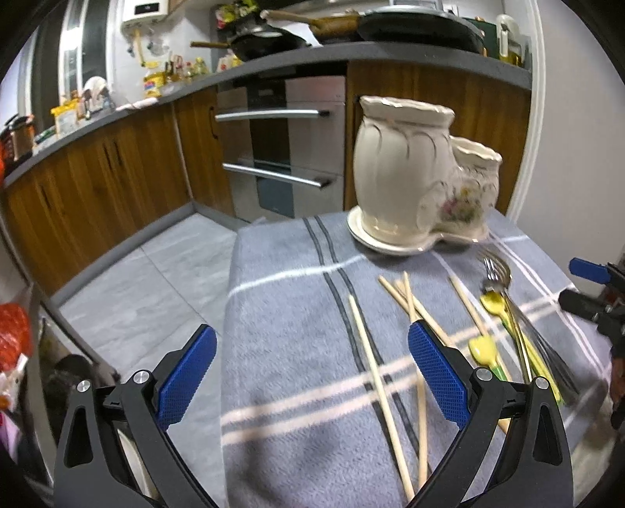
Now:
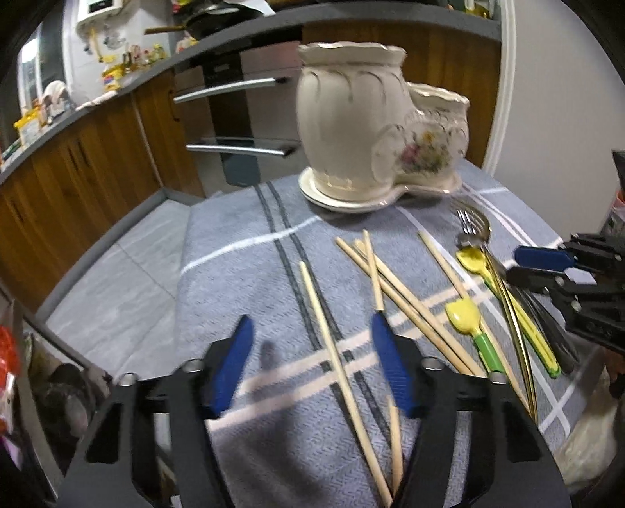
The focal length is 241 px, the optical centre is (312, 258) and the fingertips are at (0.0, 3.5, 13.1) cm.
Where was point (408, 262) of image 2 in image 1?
[439, 302]
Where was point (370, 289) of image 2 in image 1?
[407, 324]
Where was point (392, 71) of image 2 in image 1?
[442, 132]
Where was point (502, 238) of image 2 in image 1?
[521, 284]
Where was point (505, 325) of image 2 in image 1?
[517, 360]
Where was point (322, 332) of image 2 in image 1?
[366, 357]
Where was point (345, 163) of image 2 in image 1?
[394, 211]
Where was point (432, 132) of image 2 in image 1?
[469, 188]
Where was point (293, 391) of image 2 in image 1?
[340, 406]
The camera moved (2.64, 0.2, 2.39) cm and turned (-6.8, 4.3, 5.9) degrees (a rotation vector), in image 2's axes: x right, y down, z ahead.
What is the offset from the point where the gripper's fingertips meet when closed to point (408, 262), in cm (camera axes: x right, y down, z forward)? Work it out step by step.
Match in image 1: (439, 302)
Lens distortion: too large to triangulate
Depth ≈ 18.0 cm
Right of the camera ≈ 7.5 cm
Down from the camera ≈ 0.3 cm
Offset = (right, down, depth) - fingertips = (7.5, 0.3, 18.0) - (0.0, 3.5, 13.1) = (7.5, -3.2, 4.9) cm
Would the fingertips close on that exact spot? no
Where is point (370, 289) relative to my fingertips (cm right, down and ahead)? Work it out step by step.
Match in image 1: (407, 324)
Lens distortion: too large to triangulate
Depth ≈ 16.6 cm
Right of the camera = (x - centre x) × depth / focal length = (370 - 312) × 16.6 / 241 = 4.0 cm
Down from the camera = (y - centre y) × depth / focal length = (289 - 258) × 16.6 / 241 = 2.1 cm
Offset = (right, down, depth) - fingertips = (4.0, 2.1, 16.6) - (0.0, 3.5, 13.1) = (4.0, -1.4, 3.5) cm
Would the fingertips close on that exact spot? no
